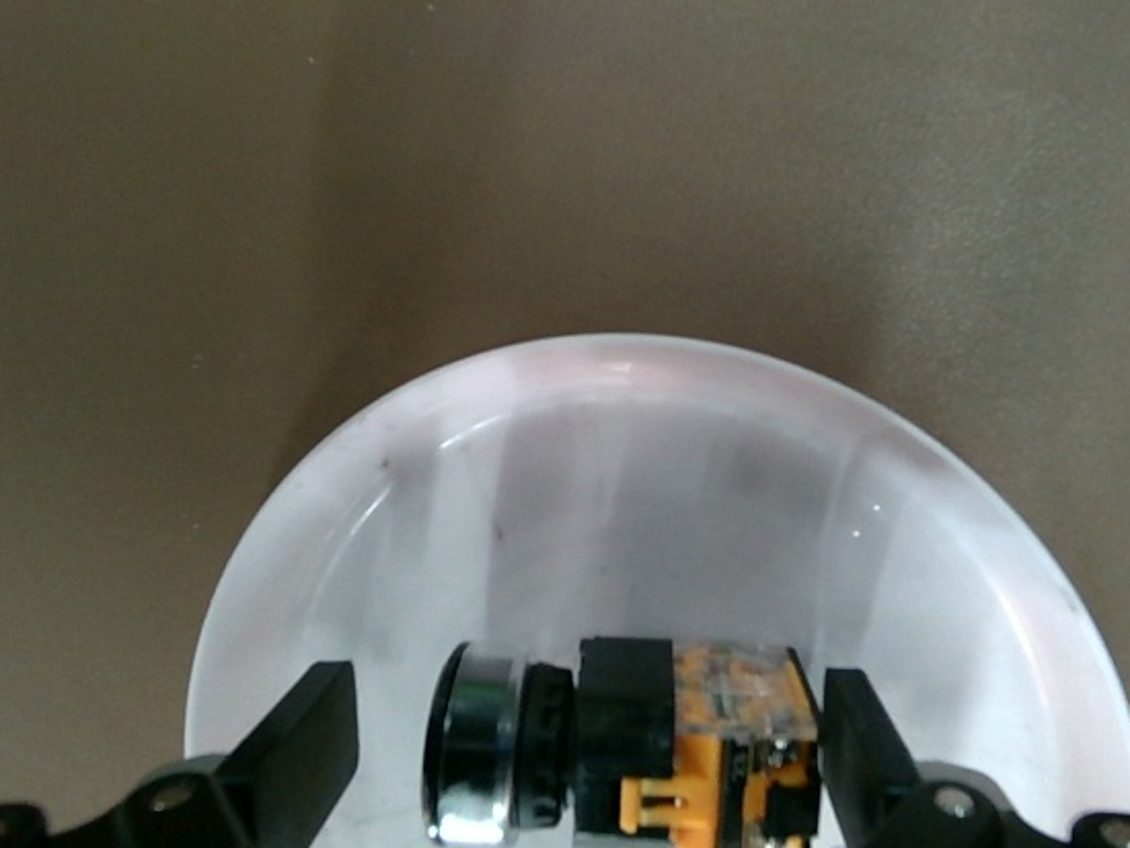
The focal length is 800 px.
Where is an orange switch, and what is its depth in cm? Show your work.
Position in the image: (648, 752)
Edge pixels: (427, 739), (816, 768)
Apparent size = √((816 − 427)² + (768 − 739)²) = 390 px
Actual size ≈ 6.7 cm
Distance = focal length × actual size ÷ apparent size = 800 × 6.7 ÷ 390 = 13.7 cm
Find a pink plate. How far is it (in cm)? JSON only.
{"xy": [668, 436], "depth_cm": 16.0}
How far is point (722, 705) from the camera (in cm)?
14.0
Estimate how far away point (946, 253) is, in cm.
15.0
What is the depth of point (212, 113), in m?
0.172
